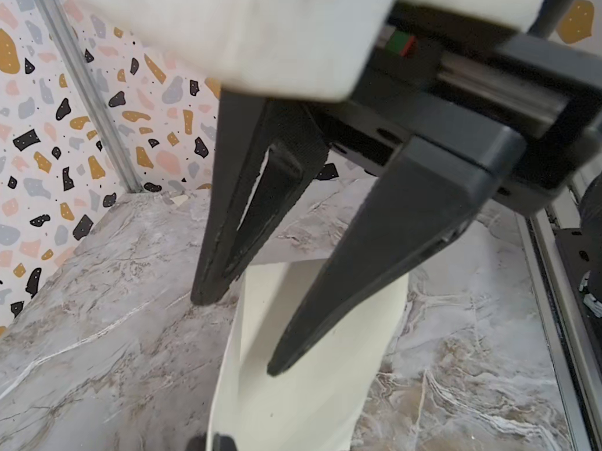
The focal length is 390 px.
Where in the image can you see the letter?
[316,385]

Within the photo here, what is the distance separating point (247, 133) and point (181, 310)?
44.6 centimetres

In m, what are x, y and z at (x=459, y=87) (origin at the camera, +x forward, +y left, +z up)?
(0.108, -0.037, 0.031)

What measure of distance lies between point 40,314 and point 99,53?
47.8cm

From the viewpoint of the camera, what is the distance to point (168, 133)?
0.788 m

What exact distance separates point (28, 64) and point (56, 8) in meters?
0.117

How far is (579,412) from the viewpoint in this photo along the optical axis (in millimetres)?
372

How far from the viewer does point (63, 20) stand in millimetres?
666

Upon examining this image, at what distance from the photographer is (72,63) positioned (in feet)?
2.292

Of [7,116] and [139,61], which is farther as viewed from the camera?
[139,61]

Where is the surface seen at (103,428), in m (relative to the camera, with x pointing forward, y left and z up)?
(0.391, 0.220, -0.212)

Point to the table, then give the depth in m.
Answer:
(58,417), 0.406 m

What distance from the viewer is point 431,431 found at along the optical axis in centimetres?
36.5

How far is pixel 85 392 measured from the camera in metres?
0.429

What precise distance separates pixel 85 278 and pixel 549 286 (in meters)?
0.632

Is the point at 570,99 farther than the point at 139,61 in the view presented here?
No

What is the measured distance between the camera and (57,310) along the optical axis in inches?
21.73

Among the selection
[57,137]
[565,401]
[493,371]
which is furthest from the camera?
[57,137]

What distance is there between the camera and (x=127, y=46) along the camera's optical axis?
0.693 m
